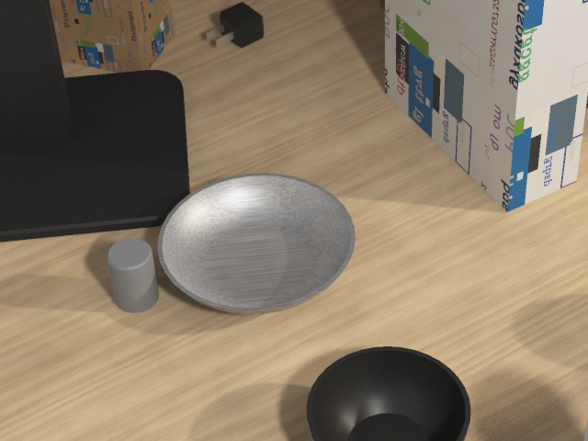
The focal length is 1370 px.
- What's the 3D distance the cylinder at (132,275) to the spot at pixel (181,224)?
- 6.9 cm.
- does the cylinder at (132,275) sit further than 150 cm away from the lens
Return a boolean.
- False
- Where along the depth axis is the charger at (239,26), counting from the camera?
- 107.2 cm.
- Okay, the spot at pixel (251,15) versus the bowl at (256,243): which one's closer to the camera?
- The bowl at (256,243).
